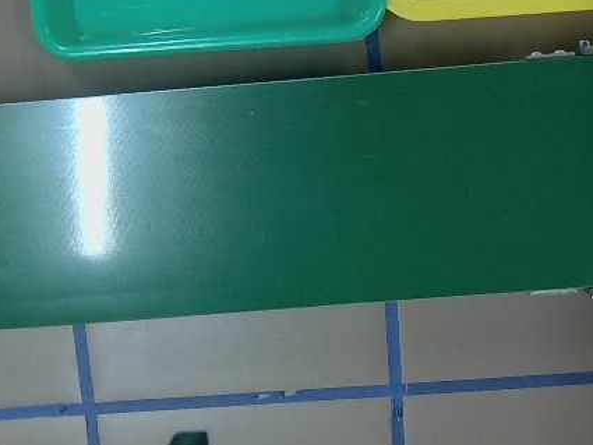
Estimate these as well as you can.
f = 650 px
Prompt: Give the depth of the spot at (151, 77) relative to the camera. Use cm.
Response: The depth is 49.4 centimeters.

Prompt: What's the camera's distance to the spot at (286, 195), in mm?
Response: About 427 millimeters.

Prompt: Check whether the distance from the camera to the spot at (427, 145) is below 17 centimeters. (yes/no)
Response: No

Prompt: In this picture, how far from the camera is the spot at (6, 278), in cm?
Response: It's 45.6 centimeters away.

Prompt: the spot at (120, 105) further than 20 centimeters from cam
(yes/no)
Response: Yes

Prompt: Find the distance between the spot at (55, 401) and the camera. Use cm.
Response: Somewhere near 54.3 centimeters.

